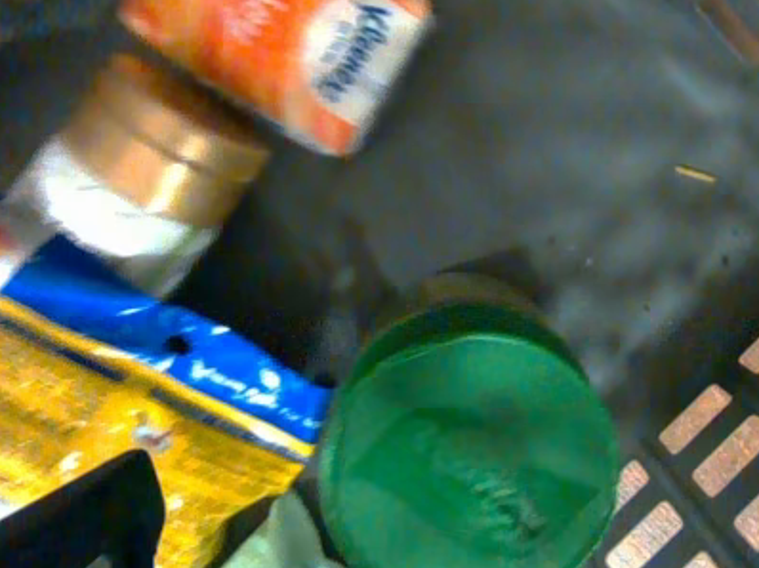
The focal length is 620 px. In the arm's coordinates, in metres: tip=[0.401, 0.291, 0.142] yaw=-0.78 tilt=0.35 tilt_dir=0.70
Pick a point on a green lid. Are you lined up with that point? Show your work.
Green lid: pixel (470, 462)
Going straight down, the gripper lands at: (458, 401)
Offset right in the picture ≈ 0.003 m
Offset up in the picture ≈ -0.013 m
Picture right, in the arm's axes = (cos(yaw), sin(yaw)) = (cos(-0.78), sin(-0.78)) = (0.711, -0.703)
Picture up, in the arm's axes = (-sin(yaw), cos(yaw)) = (0.703, 0.711)
Move = offset right × picture right + offset up × picture up = 0.003 × (0.711, -0.703) + (-0.013) × (0.703, 0.711) = (-0.007, -0.011) m
New position = tip + move = (0.401, 0.291) + (-0.007, -0.011) = (0.394, 0.280) m
Distance to move = √((-0.007)² + (-0.011)²) = 0.013 m
Lined up (within 0.02 m)? 0.013 < 0.02, so yes
